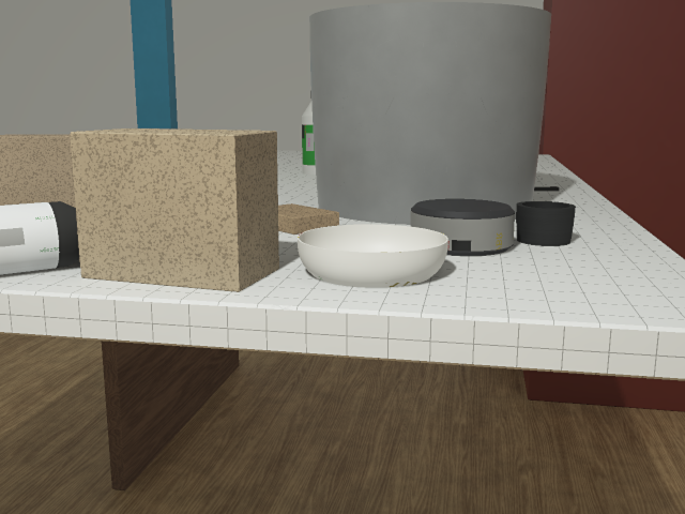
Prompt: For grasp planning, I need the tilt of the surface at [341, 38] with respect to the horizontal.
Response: 89°

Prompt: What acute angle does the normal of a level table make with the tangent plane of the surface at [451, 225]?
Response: 0°

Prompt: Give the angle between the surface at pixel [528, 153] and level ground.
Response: 87°

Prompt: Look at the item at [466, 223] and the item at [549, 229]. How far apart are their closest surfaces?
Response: 1.2 cm

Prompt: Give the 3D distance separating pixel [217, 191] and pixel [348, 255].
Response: 9.1 cm

